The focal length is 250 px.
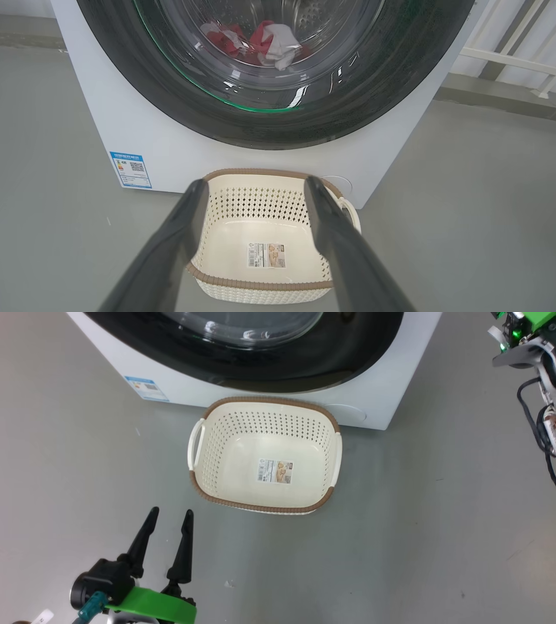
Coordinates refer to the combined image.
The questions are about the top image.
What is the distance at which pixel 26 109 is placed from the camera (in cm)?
76.6

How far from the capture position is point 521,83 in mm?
1501

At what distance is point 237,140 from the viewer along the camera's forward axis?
428 millimetres

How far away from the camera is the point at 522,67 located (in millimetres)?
1353

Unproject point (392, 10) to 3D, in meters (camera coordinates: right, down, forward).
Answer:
(0.146, -0.187, 0.318)

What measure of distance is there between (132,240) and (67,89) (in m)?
0.766

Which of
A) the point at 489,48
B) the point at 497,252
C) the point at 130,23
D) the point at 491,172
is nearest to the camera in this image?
the point at 130,23

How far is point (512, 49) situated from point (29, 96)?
2275mm

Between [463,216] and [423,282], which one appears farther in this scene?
[463,216]

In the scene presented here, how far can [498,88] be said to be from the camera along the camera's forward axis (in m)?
1.406

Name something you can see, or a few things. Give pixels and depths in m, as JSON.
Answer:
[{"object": "washing machine door", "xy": [394, 67], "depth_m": 0.348}]

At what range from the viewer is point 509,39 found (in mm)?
1266

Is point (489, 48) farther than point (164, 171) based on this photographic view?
Yes

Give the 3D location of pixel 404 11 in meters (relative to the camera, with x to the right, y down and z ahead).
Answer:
(0.159, -0.183, 0.312)

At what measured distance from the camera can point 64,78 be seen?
934 mm

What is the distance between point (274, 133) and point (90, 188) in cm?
51.6

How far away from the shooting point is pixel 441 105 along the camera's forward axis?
1285 millimetres

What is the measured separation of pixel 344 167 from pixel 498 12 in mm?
1372
